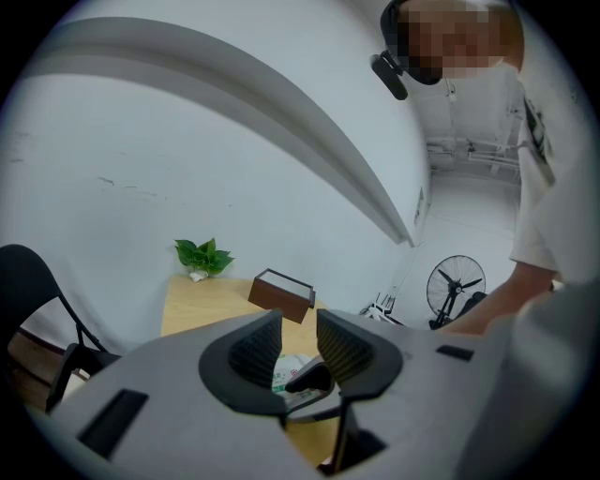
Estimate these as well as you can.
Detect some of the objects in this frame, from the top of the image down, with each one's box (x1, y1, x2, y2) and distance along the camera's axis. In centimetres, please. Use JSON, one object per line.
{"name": "green potted plant", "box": [175, 238, 234, 282], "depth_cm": 42.1}
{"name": "brown tissue box", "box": [248, 269, 315, 323], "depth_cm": 44.7}

